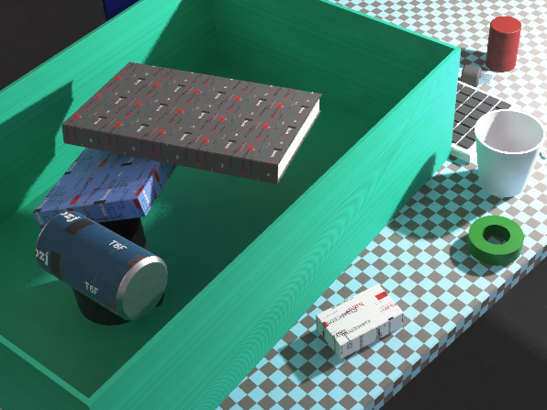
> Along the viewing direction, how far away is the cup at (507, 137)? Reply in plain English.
The camera is separated from the cup at (507, 137) by 1111 millimetres.
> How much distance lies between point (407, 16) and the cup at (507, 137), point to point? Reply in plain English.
As the crow flies, point (407, 16) to the cup at (507, 137) is 370 millimetres.
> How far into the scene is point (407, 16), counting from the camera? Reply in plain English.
The photo places point (407, 16) at a depth of 1402 millimetres.
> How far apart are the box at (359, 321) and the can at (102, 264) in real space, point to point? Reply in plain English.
Going straight from the box at (359, 321) to the can at (102, 264) covers 287 millimetres.
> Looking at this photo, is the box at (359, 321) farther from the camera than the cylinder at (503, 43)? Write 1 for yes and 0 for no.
0
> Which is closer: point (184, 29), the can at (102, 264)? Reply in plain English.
Out of point (184, 29) and the can at (102, 264), closest to the camera is the can at (102, 264).
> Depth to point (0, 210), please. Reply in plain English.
From where the picture was taken, point (0, 210) is about 1109 millimetres away.
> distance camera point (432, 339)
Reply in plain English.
The range from the camera to point (432, 339) is 953 millimetres.
